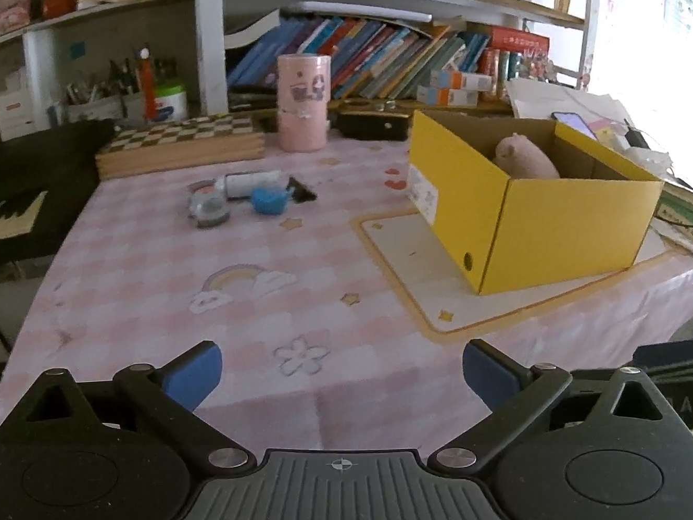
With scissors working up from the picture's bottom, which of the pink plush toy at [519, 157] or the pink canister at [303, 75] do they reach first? the pink plush toy
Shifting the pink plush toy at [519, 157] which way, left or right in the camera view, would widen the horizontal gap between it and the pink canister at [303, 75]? right
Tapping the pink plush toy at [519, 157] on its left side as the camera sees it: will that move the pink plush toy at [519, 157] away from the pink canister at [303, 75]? yes
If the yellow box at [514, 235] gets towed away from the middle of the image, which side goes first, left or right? right
